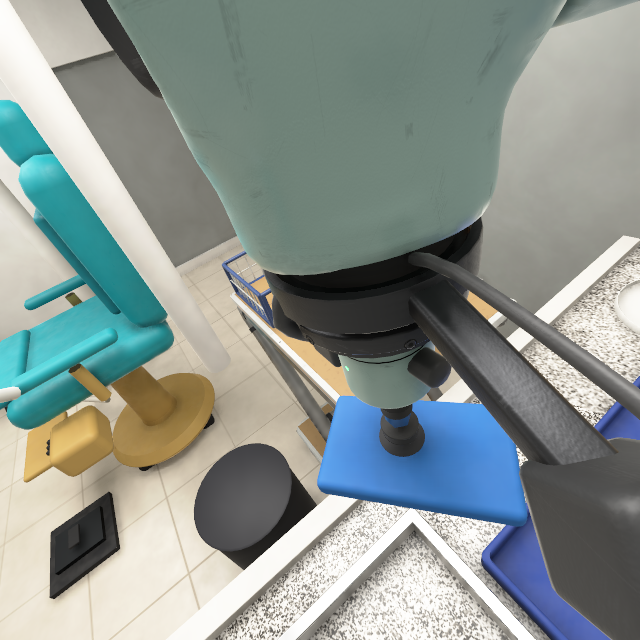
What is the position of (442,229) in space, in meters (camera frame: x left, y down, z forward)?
(-0.029, -0.021, 0.079)

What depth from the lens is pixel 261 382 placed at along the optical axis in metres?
2.139

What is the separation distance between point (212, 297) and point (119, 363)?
5.814ft

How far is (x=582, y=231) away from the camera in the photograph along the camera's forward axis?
1164mm

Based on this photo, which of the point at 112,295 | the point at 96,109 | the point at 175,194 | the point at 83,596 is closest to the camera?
the point at 112,295

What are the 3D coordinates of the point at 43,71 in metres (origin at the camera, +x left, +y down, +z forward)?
(0.659, -0.592, 0.804)

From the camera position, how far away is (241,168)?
6.9 centimetres

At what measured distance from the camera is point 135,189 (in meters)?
3.111

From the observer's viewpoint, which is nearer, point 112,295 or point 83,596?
point 112,295

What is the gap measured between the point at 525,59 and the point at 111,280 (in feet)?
4.802

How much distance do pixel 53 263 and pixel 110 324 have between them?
3.692ft

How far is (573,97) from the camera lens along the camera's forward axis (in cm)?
98.8

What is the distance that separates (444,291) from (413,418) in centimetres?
11.4

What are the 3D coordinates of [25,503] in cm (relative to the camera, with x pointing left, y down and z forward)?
(166.1, 103.5, 190.3)

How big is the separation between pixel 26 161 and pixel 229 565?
165.2 centimetres

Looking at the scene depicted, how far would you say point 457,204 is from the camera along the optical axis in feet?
0.249

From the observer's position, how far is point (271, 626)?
0.500 meters

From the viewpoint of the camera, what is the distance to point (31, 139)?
107.8 cm

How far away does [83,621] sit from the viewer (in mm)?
1385

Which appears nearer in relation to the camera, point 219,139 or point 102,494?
point 219,139

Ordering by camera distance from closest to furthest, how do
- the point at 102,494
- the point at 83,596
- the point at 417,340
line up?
the point at 417,340, the point at 83,596, the point at 102,494

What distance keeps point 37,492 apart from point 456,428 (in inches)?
102.96

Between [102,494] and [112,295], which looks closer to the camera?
[112,295]
